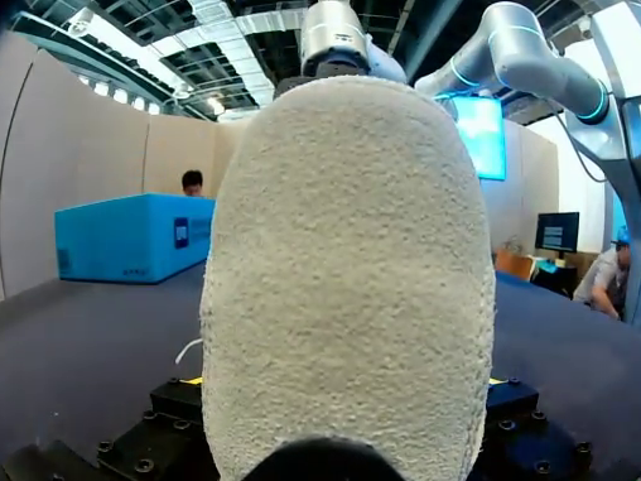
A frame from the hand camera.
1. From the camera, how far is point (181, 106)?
About 493.8cm
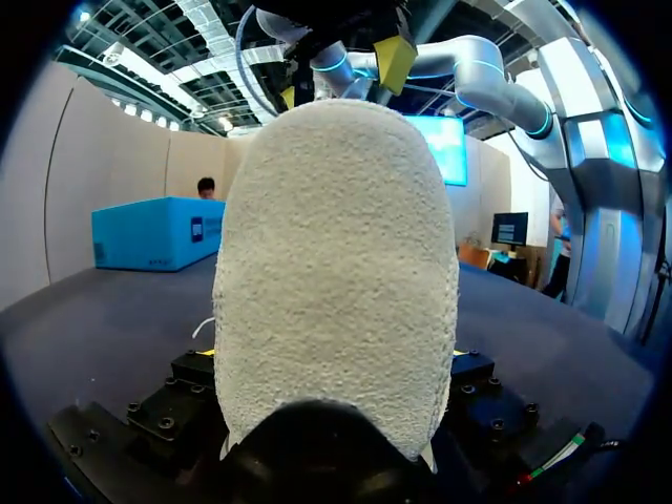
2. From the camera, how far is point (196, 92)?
About 342.9cm
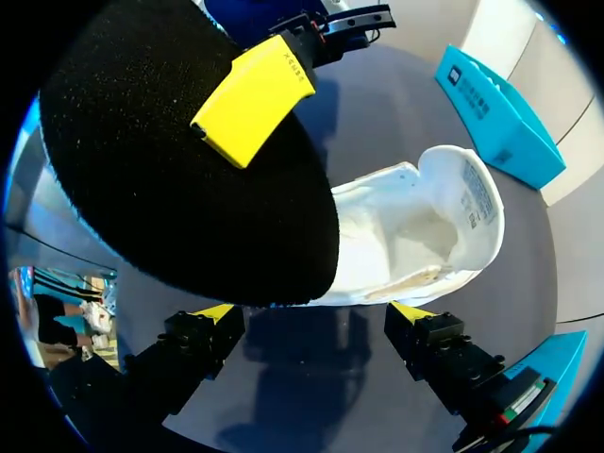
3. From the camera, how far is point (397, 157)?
About 26.7cm
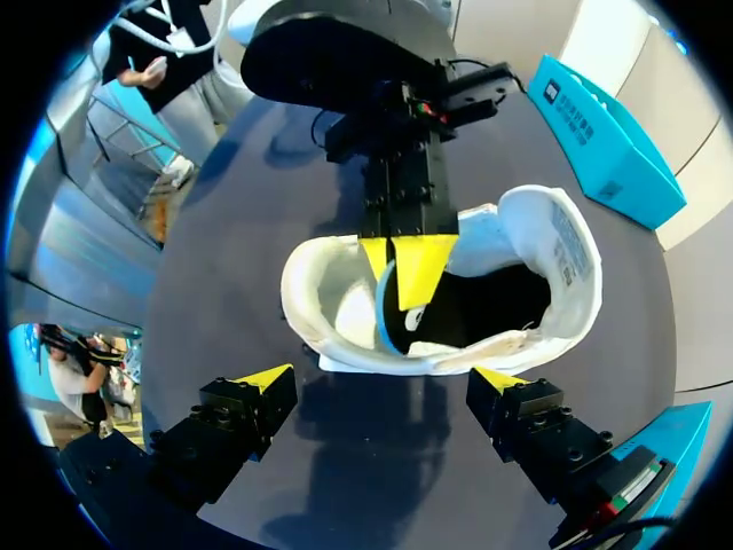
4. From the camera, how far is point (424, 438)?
About 18.2cm
